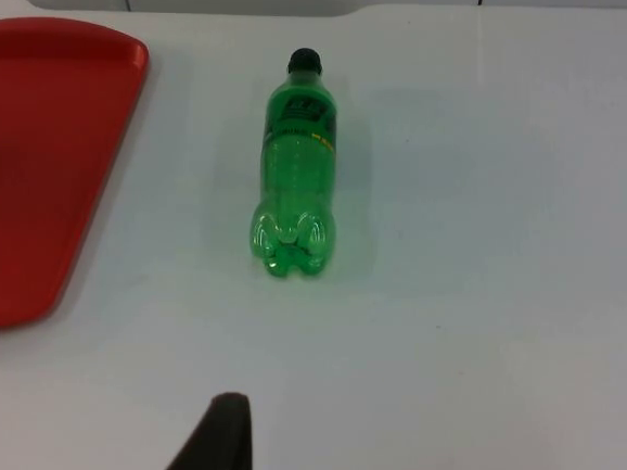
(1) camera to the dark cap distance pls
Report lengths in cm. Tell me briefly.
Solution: 59.0 centimetres.
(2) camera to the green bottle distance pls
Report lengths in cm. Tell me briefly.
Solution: 45.4 centimetres.
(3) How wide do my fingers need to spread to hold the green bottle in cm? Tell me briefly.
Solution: Around 5.5 centimetres, I'd say.
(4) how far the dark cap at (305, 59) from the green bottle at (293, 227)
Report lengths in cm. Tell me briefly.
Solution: That's roughly 20.7 centimetres.
